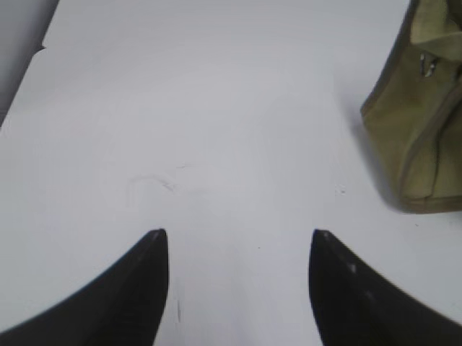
- What left-right shift would put the TCP in line with the bag at x=426, y=137 (inches)?
- To be in line with the bag at x=426, y=137, the fingertips should slide 7.2 inches right.
- How far must the end effector move forward until its tips are level with the bag at x=426, y=137 (inches)?
- Projected onto the approach axis, the distance from the fingertips to the bag at x=426, y=137 comes to 9.0 inches.
